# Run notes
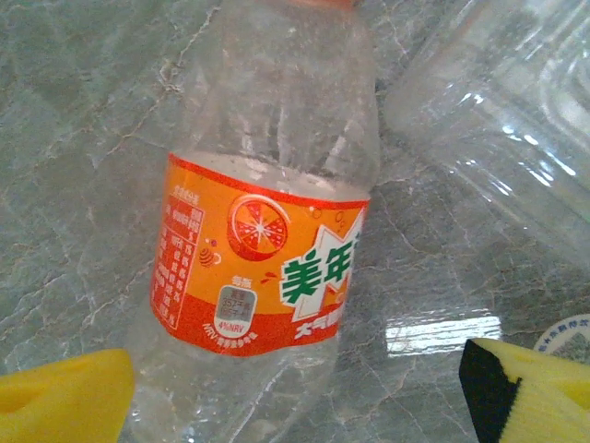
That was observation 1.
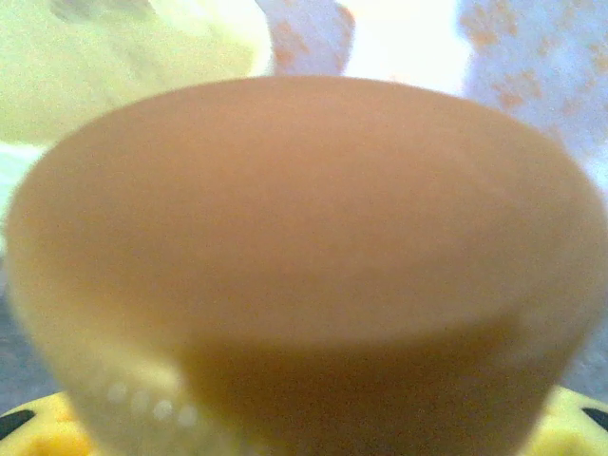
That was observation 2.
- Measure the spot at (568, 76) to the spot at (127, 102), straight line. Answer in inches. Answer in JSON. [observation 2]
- {"estimate_in": 20.0}
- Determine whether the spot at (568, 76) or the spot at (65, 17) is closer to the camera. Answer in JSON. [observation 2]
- {"estimate": "spot at (65, 17)"}
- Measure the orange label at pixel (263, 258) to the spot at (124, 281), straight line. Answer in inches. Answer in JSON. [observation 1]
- {"estimate_in": 3.8}
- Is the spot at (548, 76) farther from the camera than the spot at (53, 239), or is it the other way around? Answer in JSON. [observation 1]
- {"estimate": "spot at (53, 239)"}
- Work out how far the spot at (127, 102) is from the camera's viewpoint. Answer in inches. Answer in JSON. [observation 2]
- {"estimate_in": 16.9}
